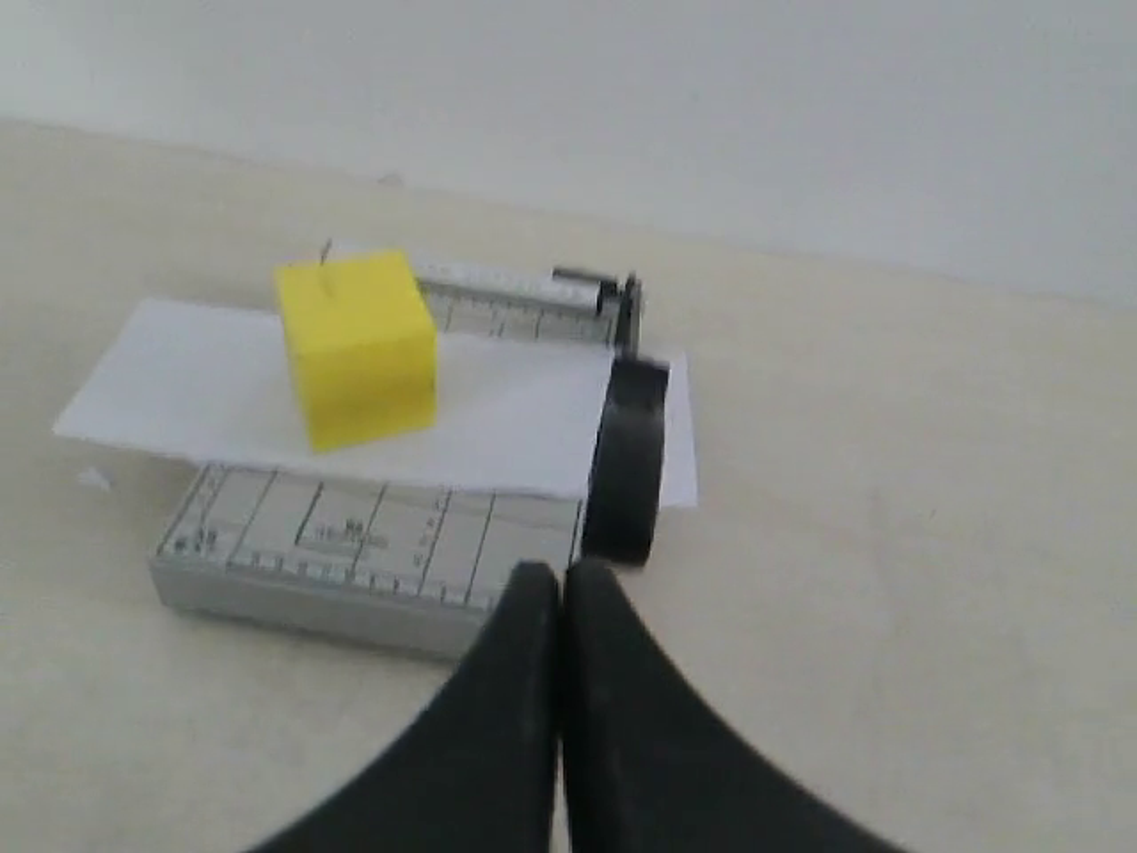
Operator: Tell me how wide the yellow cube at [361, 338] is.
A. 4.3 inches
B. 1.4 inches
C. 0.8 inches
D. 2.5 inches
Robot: D
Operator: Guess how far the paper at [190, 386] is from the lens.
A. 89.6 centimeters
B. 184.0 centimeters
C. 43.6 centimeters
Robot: C
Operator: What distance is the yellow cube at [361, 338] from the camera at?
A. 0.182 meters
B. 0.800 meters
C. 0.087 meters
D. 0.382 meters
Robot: D
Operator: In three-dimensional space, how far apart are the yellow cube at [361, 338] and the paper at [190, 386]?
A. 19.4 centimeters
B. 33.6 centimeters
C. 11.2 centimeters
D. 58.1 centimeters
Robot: C
